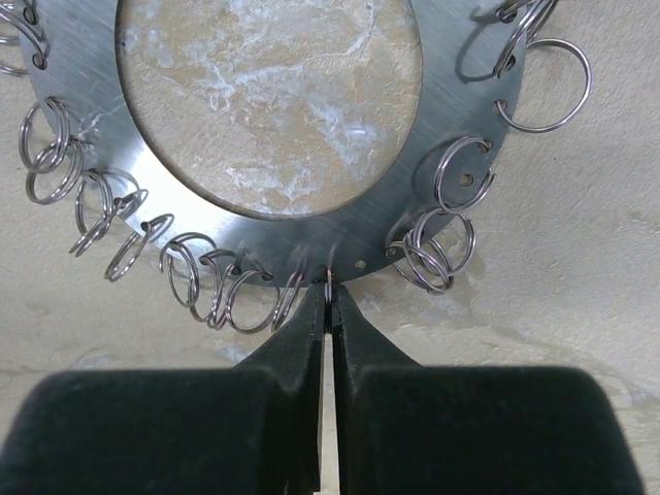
The point at (243, 399) further away than the point at (560, 317)? Reply YES or NO.

NO.

Can you tell how far the point at (541, 273) is from the camera? Answer in a sentence.

The camera is 14.2 cm from the point at (541, 273).

What's the depth to the point at (187, 135)? Tell me briefly.

12.6 cm.

